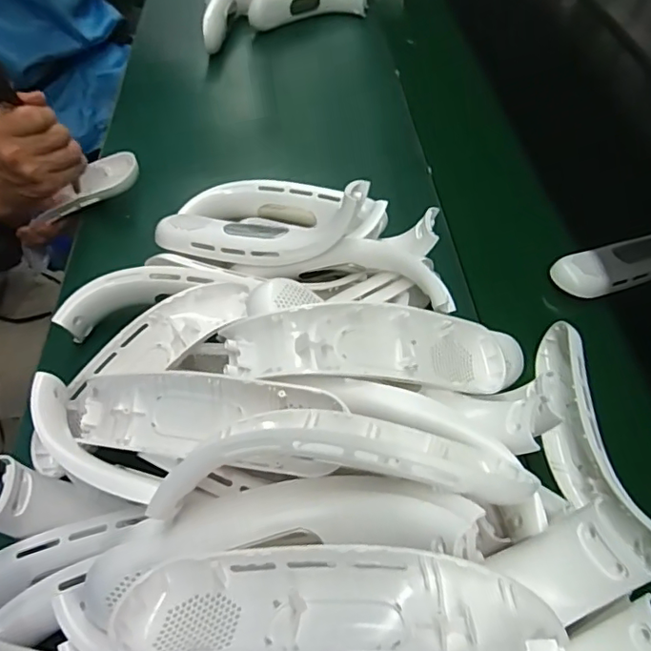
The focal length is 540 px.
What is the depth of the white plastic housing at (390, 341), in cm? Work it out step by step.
Edge pixels: (219, 330), (524, 356)
Actual size ≈ 20.4 cm
Size in pixels = √((524 - 219)² + (356 - 330)²) = 306 px
Distance from the camera = focal length · actual size / size in pixels = 540 · 20.4 / 306 = 36.0 cm
